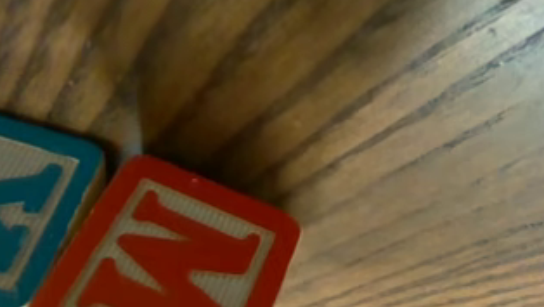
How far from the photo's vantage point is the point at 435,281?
4.31 inches

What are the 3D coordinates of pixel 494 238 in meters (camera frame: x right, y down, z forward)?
(0.038, 0.015, 0.095)

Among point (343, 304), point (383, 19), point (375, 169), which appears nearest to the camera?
point (383, 19)

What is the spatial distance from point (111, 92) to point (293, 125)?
27 millimetres

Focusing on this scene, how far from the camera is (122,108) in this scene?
86 millimetres

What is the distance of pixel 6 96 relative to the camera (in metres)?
0.089

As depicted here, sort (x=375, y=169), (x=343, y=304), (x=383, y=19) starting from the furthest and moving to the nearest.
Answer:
(x=343, y=304) > (x=375, y=169) > (x=383, y=19)

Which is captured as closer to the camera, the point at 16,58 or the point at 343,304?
the point at 16,58

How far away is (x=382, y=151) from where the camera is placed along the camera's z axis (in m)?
0.082

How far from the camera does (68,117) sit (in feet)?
0.295

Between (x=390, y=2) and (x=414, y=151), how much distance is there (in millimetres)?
26

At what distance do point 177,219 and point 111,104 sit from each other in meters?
0.020

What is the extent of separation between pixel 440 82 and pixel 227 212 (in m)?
0.039

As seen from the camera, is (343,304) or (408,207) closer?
(408,207)

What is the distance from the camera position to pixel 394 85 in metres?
0.072

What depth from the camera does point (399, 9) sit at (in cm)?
6.3

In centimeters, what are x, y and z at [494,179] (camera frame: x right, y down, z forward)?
(3.3, 0.4, 8.2)

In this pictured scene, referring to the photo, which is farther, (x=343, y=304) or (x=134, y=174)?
(x=343, y=304)

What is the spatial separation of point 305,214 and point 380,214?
0.013 meters

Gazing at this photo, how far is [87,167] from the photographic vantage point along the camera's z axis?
9.1 centimetres

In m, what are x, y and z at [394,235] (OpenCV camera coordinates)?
(0.022, 0.015, 0.099)

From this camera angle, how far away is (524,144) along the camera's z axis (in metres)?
0.076
